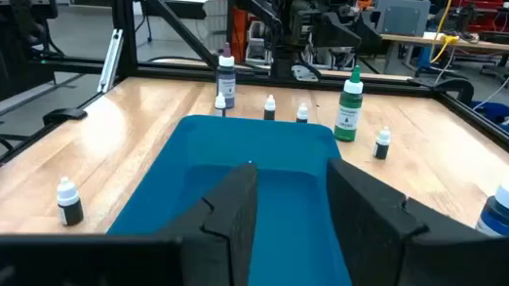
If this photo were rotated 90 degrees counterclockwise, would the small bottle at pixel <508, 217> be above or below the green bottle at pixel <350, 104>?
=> above
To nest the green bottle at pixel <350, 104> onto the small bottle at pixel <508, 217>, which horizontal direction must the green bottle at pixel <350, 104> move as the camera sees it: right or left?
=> right
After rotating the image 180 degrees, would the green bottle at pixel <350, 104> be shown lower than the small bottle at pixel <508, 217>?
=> yes
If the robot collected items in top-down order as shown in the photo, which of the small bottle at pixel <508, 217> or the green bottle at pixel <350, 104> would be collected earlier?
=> the green bottle
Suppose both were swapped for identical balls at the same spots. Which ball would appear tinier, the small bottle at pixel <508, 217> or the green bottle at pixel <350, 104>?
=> the green bottle
